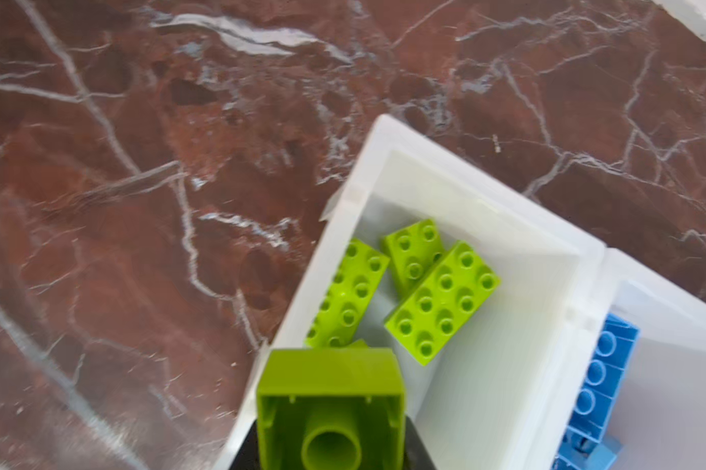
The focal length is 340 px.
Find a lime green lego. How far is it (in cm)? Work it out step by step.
Location: (329, 394)
Edges: (259, 448), (403, 448)
Size in pixels = 403 - 259 = 144 px
Actual size: about 3.1 cm
Distance from the camera = focal length * actual size / size in pixels = 340 * 3.1 / 144 = 7.3 cm
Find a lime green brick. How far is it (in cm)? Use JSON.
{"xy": [363, 265], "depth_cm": 20.0}
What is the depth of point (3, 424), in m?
0.190
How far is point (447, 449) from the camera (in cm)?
18.4
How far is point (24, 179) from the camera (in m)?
0.195
